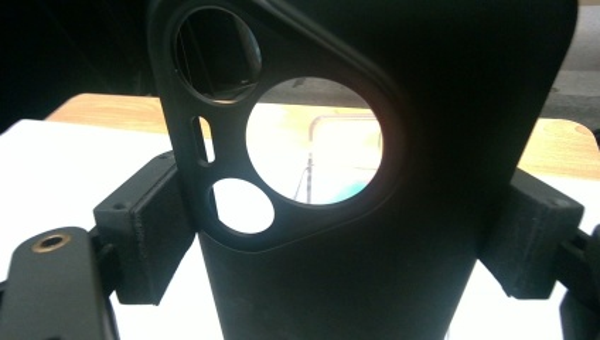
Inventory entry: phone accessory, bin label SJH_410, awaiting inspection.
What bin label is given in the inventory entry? SJH_410
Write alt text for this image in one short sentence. A black phone case with camera cutouts is held upright between two dark gripper jaws above a bright white surface.
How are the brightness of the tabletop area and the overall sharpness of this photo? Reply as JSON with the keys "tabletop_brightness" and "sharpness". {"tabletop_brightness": "overexposed", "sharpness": "slightly soft"}
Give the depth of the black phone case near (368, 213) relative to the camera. 80 mm
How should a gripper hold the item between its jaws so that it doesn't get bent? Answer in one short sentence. Grip it lightly by its two side edges, using just enough force to stop it slipping.
